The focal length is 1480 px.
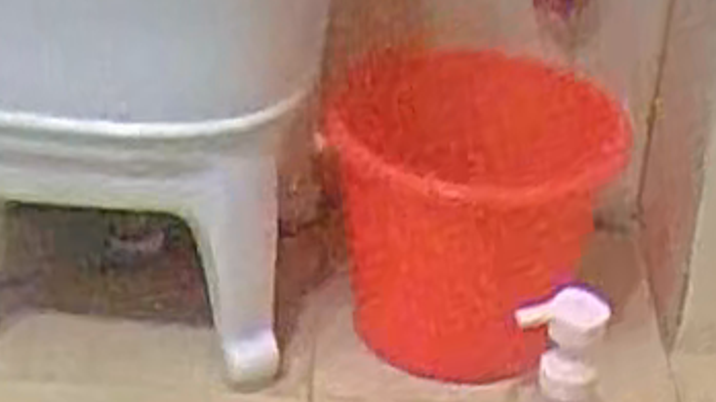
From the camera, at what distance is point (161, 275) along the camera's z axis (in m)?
1.188

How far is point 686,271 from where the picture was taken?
130.1cm

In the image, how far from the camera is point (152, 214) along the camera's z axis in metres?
1.118

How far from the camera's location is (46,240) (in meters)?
1.195

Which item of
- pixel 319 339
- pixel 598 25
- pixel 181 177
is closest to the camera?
pixel 181 177

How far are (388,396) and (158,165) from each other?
10.31 inches

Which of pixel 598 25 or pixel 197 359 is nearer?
pixel 197 359

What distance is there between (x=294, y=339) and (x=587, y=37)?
42.1cm

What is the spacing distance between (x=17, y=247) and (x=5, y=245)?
1.1cm

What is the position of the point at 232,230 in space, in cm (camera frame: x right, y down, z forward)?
(-9.7, 2.3, 113.8)

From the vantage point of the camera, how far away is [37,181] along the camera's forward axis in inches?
42.94

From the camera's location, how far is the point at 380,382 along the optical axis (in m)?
1.157

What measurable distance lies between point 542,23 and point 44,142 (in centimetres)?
53.2

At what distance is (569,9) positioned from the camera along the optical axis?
135.6 centimetres

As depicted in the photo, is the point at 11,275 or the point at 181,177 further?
the point at 11,275

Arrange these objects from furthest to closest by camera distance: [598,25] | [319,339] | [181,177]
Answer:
[598,25] > [319,339] > [181,177]

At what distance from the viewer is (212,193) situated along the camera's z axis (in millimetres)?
1100

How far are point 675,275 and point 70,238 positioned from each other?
21.05 inches

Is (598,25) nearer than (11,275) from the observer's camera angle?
No

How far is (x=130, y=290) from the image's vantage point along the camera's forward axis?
1.221m

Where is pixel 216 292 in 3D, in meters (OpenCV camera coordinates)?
(-0.116, 0.075, 1.200)

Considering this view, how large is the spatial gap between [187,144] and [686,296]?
0.496m

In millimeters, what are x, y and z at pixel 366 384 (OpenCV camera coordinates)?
(6, 144, 1155)
